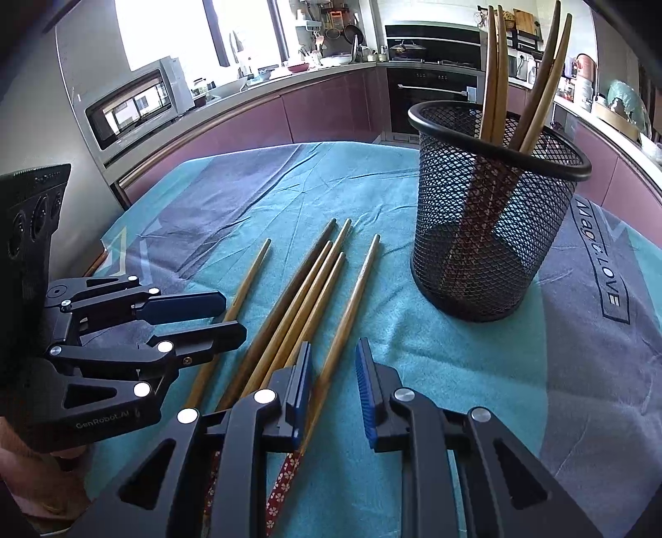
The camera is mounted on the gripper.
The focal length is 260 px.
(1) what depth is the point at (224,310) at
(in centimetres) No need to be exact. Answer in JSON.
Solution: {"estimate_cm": 15}
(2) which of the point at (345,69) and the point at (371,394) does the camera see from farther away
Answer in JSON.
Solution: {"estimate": "point at (345,69)"}
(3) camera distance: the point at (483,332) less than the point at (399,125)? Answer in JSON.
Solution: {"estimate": true}
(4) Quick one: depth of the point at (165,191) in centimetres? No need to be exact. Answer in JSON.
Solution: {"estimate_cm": 31}
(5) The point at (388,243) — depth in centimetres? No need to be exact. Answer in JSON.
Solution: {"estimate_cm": 17}
